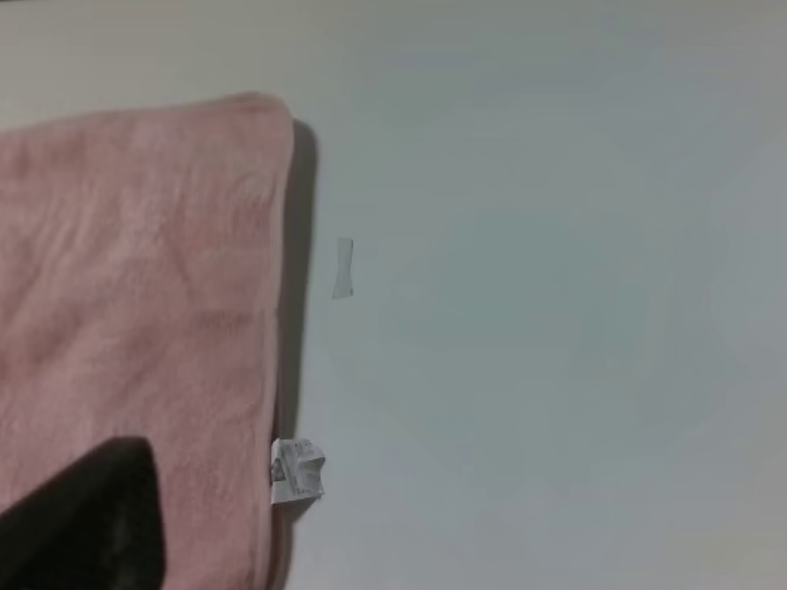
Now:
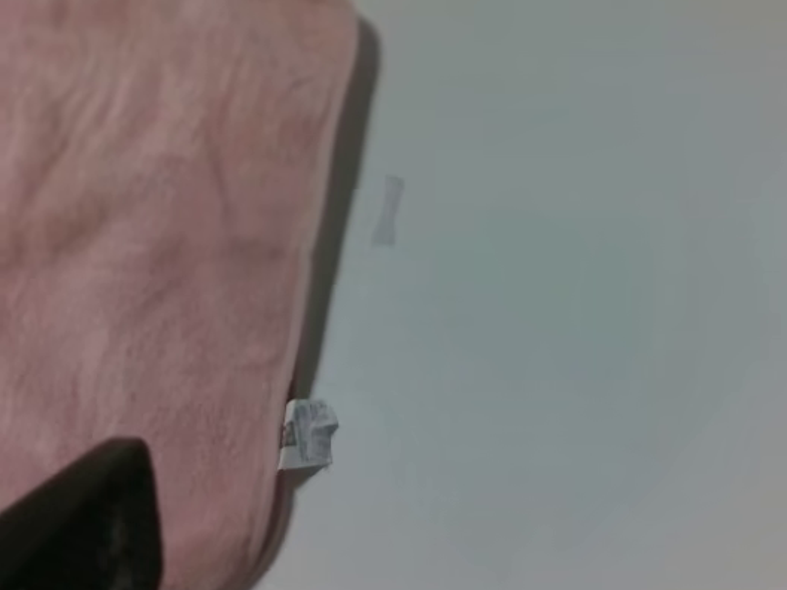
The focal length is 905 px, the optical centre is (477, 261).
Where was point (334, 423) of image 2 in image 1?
[321, 457]
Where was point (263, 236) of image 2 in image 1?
[228, 306]
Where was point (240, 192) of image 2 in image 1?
[203, 274]
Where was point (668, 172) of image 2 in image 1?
[593, 185]
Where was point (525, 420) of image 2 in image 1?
[503, 419]
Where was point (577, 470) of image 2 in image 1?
[561, 452]
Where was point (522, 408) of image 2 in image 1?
[498, 410]
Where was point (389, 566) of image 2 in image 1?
[395, 578]
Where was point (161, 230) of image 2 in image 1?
[134, 320]
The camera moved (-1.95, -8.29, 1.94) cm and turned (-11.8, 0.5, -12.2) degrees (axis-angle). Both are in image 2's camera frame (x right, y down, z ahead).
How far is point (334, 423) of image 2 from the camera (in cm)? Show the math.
In image 1: (321, 457)
Lens distortion: small
Corrected for the turn = (321, 457) rotated by (11.8, -0.5, 12.2) degrees = (298, 232)
Shift in y = 232 − 423 = -191 px
Pixels from centre = 232 − 261 = -29 px
Depth = (focal length × move down − pixels from centre × move ahead) ÷ shift = (905 × (-8.29) − (-29) × 1.94) ÷ (-191) = (-7502.45 − (-56.26)) ÷ (-191) = -7446.19 ÷ (-191) = 39.0 cm
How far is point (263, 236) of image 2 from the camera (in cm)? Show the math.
In image 1: (228, 306)
Lens distortion: small
Corrected for the turn = (228, 306) rotated by (11.8, -0.5, 12.2) degrees = (231, 64)
Shift in y = 64 − 236 = -172 px
Pixels from centre = 64 − 261 = -197 px
Depth = (focal length × move down − pixels from centre × move ahead) ÷ shift = (905 × (-8.29) − (-197) × 1.94) ÷ (-172) = (-7502.45 − (-382.18)) ÷ (-172) = -7120.27 ÷ (-172) = 41.4 cm
